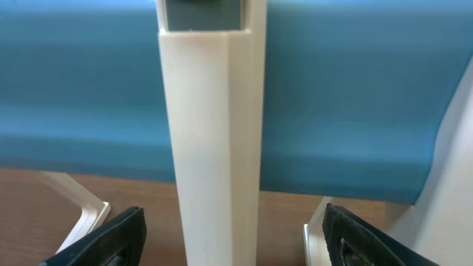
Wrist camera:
In the end effector's own frame, reaching the stand at (73, 89) takes a move of 6.8 cm to the left, 4.6 cm up and 2.6 cm forward.
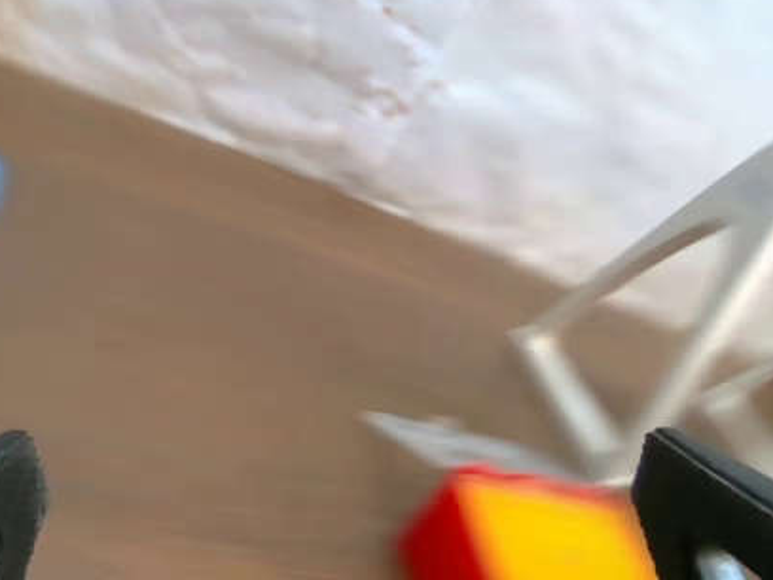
In the end effector's own frame, reaching the tip box at (525, 531) takes a move of 8.7 cm to the right, 17.9 cm down and 13.3 cm forward.
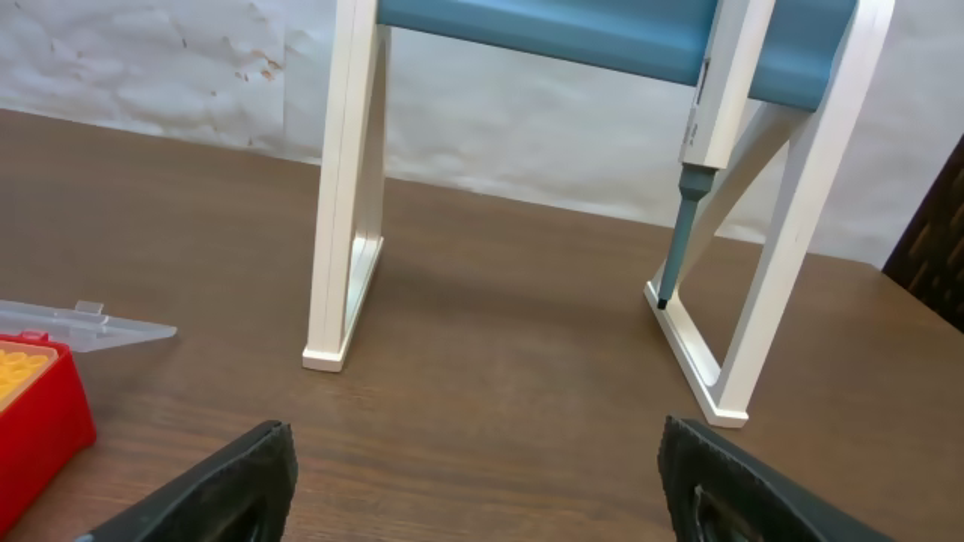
In the end effector's own frame, reaching the pipette at (704, 151) takes a move of 11.9 cm to the right, 0.8 cm up and 20.3 cm forward.
